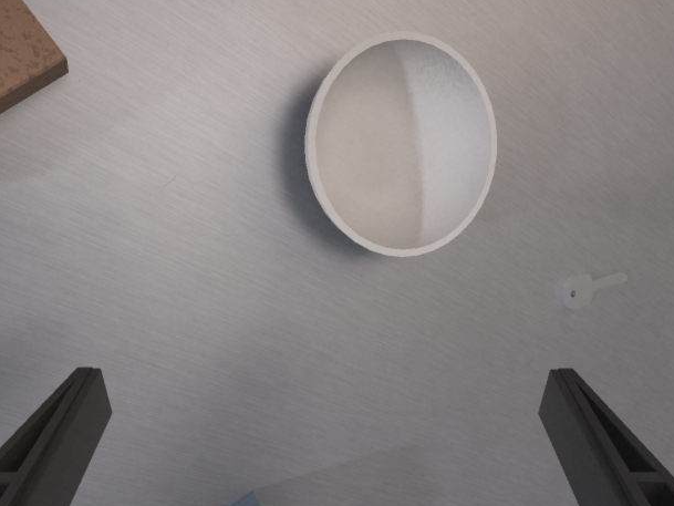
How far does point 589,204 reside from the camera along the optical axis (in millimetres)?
311

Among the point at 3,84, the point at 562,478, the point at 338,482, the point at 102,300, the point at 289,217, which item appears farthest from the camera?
the point at 562,478

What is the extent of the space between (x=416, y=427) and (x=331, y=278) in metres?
0.095

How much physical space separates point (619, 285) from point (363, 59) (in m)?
0.218

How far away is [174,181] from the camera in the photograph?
0.699 ft

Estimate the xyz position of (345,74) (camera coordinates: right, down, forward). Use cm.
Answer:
(0.4, -7.2, 22.0)

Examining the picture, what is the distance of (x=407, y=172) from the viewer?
0.828 ft

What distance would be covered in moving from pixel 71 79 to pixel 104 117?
0.65 inches

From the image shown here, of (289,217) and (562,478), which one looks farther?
(562,478)

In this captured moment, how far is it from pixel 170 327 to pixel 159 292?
0.015 meters

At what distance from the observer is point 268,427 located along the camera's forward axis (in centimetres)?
24.4

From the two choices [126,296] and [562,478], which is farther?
[562,478]

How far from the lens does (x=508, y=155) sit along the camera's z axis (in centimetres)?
28.1

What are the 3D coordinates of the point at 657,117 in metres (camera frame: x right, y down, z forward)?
(0.191, -0.080, 0.325)

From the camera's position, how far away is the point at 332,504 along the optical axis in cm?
26.4

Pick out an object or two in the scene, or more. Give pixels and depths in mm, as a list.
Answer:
- bowl (401, 144): 249 mm

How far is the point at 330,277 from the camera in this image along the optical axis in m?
0.247

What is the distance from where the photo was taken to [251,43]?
0.219m
